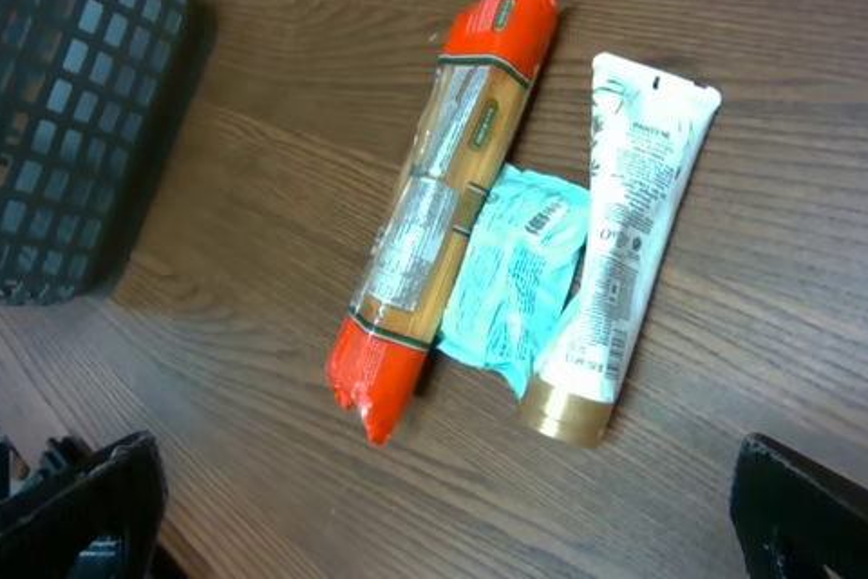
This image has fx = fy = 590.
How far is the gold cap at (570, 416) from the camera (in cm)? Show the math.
Physical span ~ 4.3 cm
Edge pixels: (523, 399), (603, 428)
Span in pixels = sqrt((603 - 523)**2 + (428 - 399)**2) = 85 px
Distance = focal length * physical span / span in pixels = 590 * 4.3 / 85 = 29.8 cm
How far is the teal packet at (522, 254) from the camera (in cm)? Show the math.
Physical span ~ 12.6 cm
Edge pixels: (483, 367), (550, 175)
Span in pixels = sqrt((550 - 483)**2 + (367 - 175)**2) = 203 px
Distance = focal length * physical span / span in pixels = 590 * 12.6 / 203 = 36.6 cm
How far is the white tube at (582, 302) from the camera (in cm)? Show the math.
Physical span ~ 20.4 cm
Edge pixels: (540, 430), (660, 71)
Span in pixels = sqrt((660 - 540)**2 + (430 - 71)**2) = 379 px
Distance = focal length * physical span / span in pixels = 590 * 20.4 / 379 = 31.8 cm
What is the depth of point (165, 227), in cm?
57.9
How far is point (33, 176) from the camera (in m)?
0.489
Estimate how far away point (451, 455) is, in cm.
37.5
